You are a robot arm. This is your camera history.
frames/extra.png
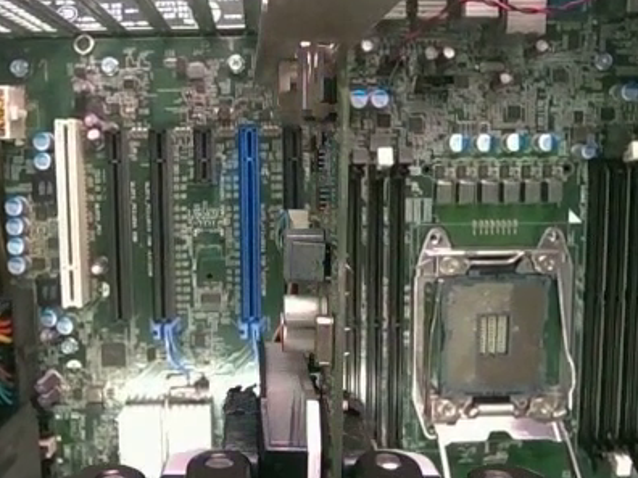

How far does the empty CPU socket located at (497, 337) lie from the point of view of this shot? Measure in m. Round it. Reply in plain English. It's about 0.31 meters away.
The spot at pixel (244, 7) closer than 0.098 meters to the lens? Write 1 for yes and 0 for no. 0
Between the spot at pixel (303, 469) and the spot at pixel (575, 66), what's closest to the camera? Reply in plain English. That's the spot at pixel (303, 469).
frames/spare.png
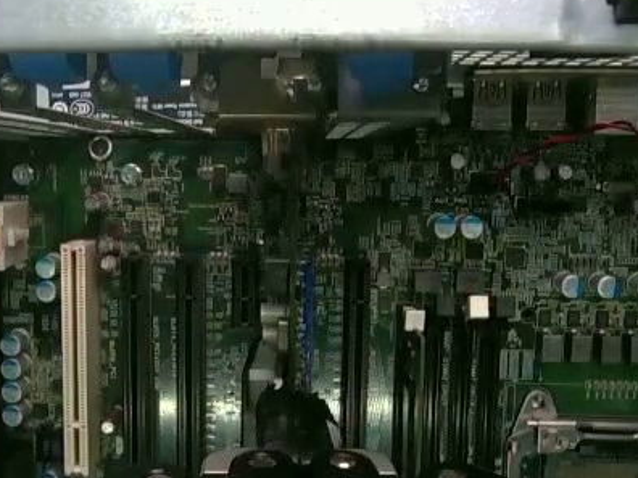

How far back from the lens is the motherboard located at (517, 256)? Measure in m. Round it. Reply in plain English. Somewhere near 0.24 meters.
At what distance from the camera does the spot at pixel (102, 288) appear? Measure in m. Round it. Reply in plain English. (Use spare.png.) I'd estimate 0.23 meters.
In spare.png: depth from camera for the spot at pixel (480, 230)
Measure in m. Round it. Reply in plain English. The camera is 0.23 meters from the spot at pixel (480, 230).
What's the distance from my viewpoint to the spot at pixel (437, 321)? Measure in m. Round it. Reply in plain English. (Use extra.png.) It's about 0.31 meters away.
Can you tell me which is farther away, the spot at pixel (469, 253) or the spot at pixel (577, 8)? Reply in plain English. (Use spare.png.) The spot at pixel (469, 253) is deeper.
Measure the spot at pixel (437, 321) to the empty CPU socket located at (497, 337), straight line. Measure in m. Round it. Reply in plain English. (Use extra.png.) Just about 0.03 meters.
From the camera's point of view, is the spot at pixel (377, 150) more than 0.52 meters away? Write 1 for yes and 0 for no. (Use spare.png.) 0
